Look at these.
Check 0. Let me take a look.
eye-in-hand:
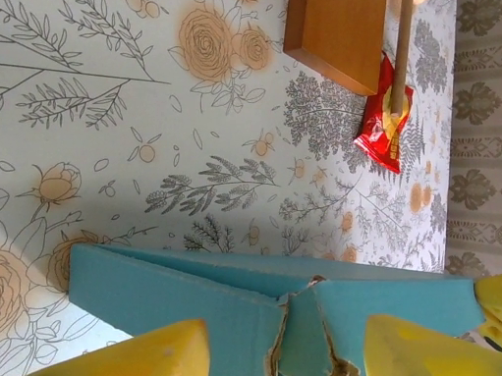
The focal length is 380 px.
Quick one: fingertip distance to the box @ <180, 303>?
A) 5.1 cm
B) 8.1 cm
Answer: A
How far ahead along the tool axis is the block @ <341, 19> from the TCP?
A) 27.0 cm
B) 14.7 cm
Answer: A
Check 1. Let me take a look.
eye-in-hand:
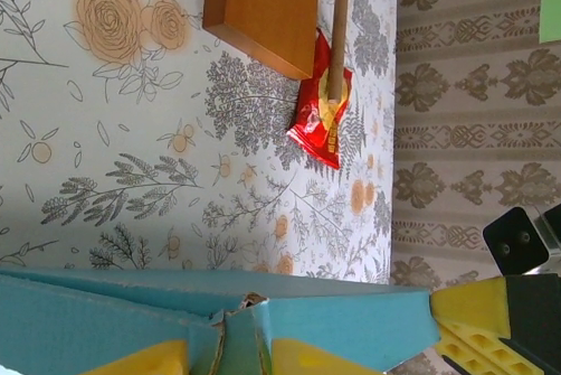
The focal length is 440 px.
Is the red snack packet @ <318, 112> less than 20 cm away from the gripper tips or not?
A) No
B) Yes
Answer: A
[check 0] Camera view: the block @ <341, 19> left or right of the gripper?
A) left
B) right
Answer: B
